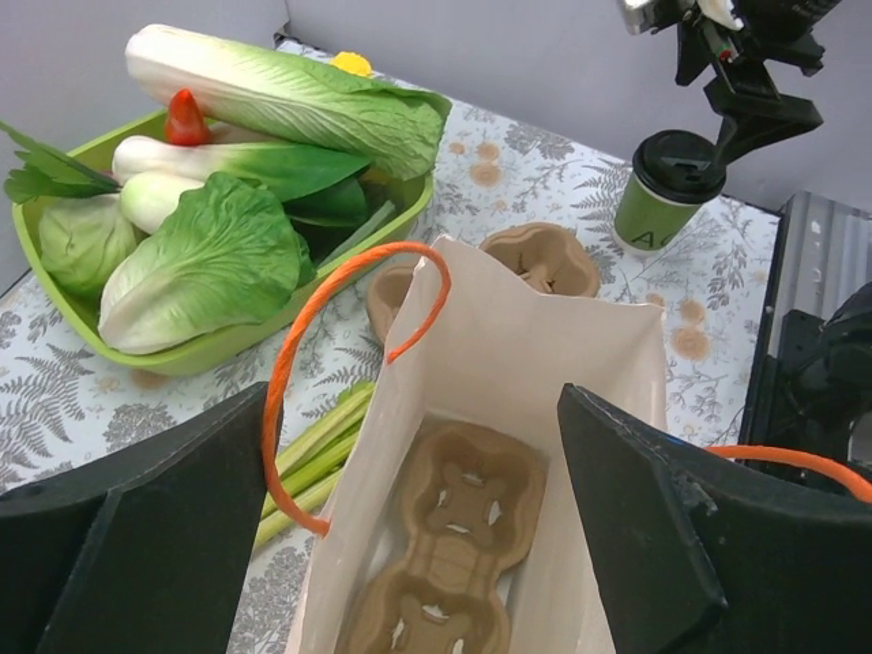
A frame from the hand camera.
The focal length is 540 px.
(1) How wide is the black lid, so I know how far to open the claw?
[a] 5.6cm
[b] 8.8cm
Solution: b
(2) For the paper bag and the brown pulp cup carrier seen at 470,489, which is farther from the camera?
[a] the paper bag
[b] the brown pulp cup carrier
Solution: b
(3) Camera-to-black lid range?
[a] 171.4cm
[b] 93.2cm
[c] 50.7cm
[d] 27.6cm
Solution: c
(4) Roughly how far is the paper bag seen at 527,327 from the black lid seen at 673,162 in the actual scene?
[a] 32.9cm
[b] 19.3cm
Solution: a
